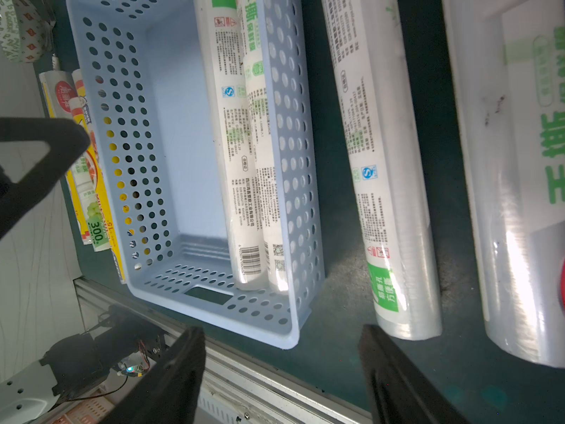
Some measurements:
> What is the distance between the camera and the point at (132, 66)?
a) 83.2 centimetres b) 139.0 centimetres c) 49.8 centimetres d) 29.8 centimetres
d
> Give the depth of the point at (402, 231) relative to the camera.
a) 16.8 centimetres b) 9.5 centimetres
a
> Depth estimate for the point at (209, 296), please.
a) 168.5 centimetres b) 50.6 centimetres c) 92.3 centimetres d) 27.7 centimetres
d
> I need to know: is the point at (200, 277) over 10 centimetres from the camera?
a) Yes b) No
a
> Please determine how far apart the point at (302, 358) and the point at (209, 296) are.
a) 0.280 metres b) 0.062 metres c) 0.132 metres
c
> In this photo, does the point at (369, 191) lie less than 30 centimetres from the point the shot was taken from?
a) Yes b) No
a
